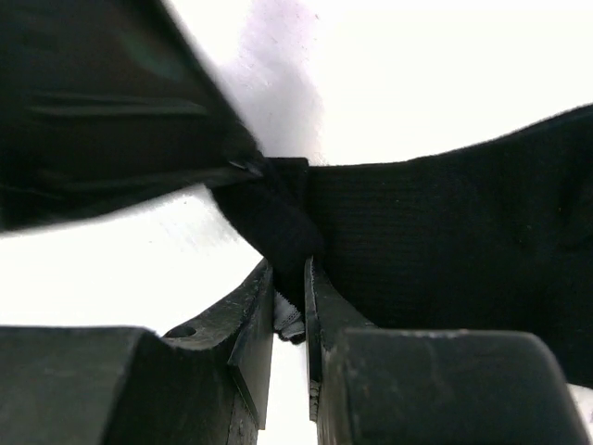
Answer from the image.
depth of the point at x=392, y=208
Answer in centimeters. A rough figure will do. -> 14 cm
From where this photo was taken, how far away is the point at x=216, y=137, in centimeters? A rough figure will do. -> 12 cm
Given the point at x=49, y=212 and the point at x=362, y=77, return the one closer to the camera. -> the point at x=49, y=212
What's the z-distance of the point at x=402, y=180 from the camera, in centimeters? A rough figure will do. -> 14 cm
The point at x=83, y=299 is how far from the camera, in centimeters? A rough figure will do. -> 20 cm
